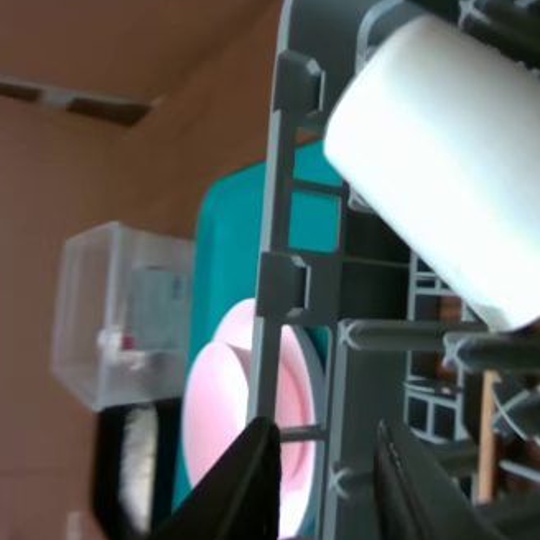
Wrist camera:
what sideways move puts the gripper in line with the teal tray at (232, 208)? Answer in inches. Left 3.6 inches
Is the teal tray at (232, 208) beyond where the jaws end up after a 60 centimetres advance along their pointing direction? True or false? False
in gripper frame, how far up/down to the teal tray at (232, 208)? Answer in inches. Down 4.3 inches
